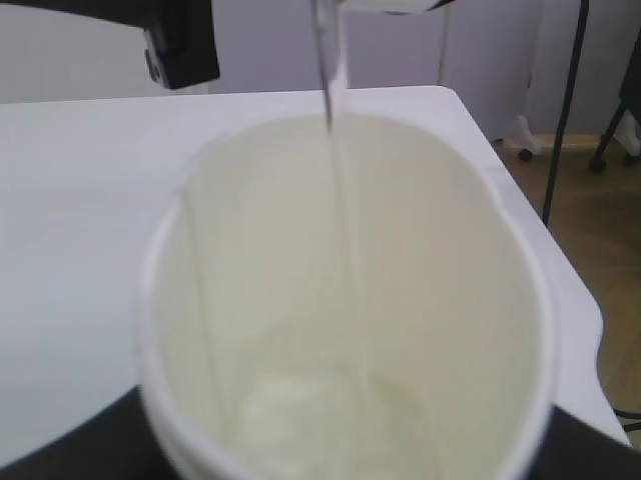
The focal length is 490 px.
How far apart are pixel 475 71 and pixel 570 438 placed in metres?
1.720

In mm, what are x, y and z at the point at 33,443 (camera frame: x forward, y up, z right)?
(220, -98, -127)

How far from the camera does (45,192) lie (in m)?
0.413

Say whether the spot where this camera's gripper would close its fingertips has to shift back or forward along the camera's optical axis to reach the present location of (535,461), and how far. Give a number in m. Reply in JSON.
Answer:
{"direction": "back", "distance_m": 0.057}

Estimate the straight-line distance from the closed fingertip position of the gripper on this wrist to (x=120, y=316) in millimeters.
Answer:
204

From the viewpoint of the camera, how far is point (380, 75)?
1.526m

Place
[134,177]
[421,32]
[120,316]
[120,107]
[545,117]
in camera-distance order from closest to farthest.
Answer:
1. [120,316]
2. [134,177]
3. [120,107]
4. [421,32]
5. [545,117]

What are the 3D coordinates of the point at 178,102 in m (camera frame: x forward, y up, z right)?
(0.574, 0.141, -0.165)

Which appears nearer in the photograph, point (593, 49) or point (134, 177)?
point (134, 177)

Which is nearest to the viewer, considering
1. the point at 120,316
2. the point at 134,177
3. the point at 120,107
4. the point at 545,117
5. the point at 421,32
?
the point at 120,316

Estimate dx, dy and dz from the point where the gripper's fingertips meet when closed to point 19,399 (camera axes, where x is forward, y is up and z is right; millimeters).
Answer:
(120, -53, -148)

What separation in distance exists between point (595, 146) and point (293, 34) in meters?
1.269

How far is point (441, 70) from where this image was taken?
1.585m

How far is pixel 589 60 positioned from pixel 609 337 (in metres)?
1.038

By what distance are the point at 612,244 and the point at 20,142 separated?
148.2cm

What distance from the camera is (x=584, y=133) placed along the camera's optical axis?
188.2cm

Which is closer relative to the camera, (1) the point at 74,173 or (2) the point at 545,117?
(1) the point at 74,173

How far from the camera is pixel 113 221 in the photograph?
0.371m

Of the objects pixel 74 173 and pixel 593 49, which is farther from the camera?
pixel 593 49

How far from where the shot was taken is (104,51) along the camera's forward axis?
0.722 meters

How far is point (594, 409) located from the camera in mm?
224

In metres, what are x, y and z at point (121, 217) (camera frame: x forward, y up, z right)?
(0.375, 0.005, -0.151)

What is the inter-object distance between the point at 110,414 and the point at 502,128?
191.9 centimetres

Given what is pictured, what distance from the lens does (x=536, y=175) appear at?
175.2cm

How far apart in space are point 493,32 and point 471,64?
112mm

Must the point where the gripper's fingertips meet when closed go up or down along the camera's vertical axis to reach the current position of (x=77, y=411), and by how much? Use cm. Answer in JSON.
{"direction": "down", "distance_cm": 5.7}

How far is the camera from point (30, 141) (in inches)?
19.72
